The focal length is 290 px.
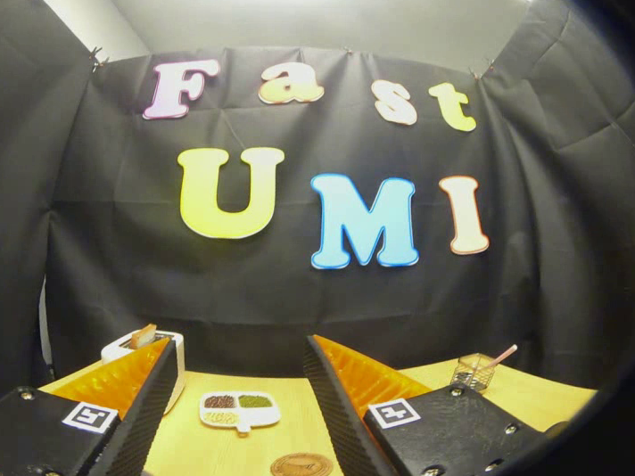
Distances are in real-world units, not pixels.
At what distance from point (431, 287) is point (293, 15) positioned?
2116 millimetres

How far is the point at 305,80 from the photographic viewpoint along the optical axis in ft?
2.99

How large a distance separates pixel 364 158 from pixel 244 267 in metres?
0.52

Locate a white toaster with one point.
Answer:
(177, 359)

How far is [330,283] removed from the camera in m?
0.79

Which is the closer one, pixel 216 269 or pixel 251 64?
pixel 216 269

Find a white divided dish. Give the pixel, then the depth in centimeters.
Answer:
(239, 410), 46.3 centimeters

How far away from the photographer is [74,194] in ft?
2.19

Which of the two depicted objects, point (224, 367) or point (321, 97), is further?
point (321, 97)

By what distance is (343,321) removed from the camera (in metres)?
0.78

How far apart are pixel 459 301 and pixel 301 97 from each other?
3.067 ft

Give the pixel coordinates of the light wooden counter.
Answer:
[232,473]

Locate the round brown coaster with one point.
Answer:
(301, 467)

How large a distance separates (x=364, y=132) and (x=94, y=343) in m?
1.14

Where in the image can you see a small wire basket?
[474, 372]

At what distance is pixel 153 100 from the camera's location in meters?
0.78

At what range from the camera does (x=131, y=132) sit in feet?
2.43

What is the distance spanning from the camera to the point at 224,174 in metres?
0.78

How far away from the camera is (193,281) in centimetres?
71.5

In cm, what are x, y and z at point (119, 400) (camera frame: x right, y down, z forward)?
(-6.6, 7.1, 7.2)

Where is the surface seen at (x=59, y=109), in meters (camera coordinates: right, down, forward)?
(-0.854, -0.525, 0.614)

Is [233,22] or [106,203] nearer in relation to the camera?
[106,203]
